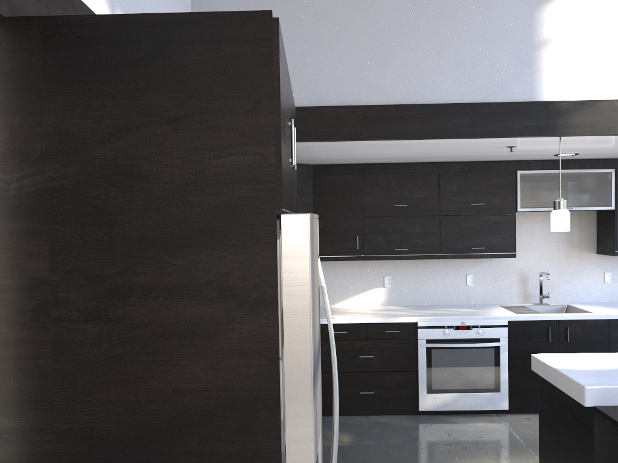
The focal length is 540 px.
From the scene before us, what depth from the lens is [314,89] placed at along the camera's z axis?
3016mm

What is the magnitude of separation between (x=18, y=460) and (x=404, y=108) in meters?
2.49

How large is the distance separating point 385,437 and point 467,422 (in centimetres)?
80

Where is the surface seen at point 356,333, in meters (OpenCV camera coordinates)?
(0.42, 0.83, 4.72)

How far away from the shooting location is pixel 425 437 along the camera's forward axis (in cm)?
429

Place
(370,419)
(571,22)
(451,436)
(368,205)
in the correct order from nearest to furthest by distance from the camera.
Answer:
(571,22) < (451,436) < (370,419) < (368,205)

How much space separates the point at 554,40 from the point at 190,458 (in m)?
2.92

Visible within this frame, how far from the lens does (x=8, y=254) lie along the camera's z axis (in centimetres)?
113

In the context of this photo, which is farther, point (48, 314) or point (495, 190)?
point (495, 190)

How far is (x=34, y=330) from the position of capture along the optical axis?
1135mm

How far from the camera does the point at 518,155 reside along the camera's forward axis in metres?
4.60

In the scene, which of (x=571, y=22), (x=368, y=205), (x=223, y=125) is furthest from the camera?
(x=368, y=205)

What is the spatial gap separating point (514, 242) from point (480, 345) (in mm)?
1058

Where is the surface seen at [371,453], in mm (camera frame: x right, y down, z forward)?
(469, 1603, 4019)

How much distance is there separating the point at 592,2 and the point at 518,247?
2.80 m

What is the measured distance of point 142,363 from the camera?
1135mm

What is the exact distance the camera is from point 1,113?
3.67ft

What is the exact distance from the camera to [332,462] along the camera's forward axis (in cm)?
152

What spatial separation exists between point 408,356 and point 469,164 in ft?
6.12

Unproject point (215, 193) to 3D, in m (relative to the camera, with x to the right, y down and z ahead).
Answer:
(-0.20, -0.10, 1.12)

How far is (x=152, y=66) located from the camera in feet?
3.65

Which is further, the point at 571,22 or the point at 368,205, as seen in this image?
the point at 368,205

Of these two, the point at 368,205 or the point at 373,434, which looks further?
the point at 368,205
